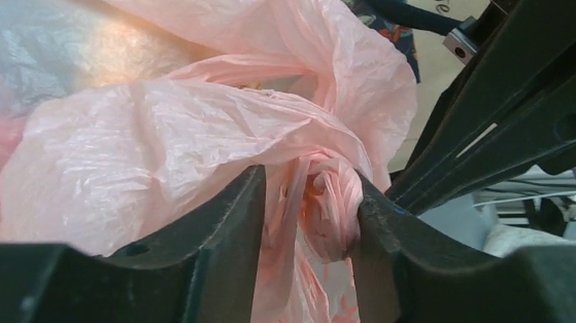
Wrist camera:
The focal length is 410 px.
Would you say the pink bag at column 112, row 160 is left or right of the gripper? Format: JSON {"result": "left"}
